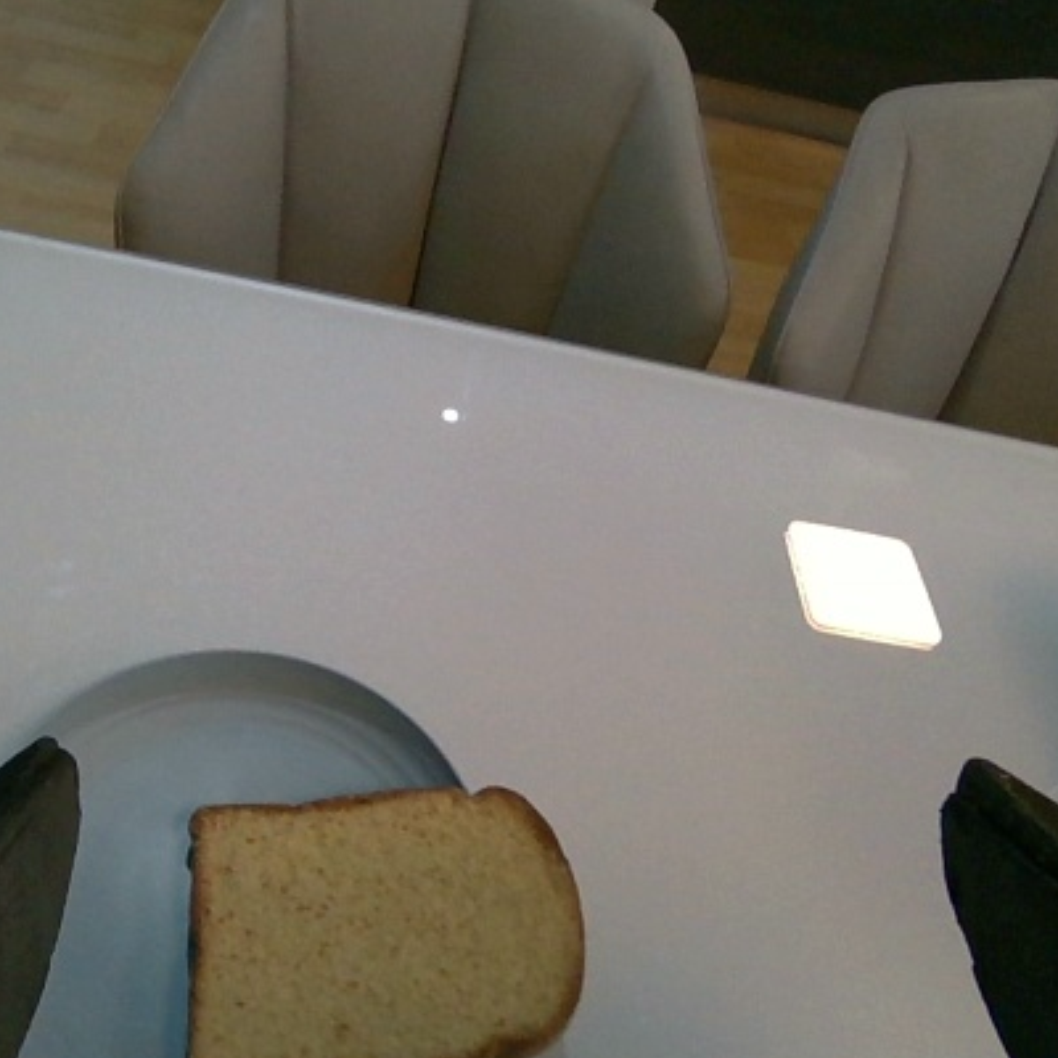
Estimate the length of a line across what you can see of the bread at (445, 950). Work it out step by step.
Actual span ≈ 14.1 cm
Opposite edges: (192, 972), (583, 939)
Span in pixels = √((583 - 192)² + (972 - 939)²) = 392 px
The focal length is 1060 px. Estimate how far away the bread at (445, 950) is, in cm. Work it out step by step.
Depth = focal length × actual span / span in pixels = 1060 × 14.1 / 392 = 38.1 cm
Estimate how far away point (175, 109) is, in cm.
77.8
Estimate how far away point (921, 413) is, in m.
0.923
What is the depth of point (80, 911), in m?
0.391
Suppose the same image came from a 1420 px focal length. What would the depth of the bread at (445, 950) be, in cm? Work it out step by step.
Depth = focal length × actual span / span in pixels = 1420 × 14.1 / 392 = 51.1 cm
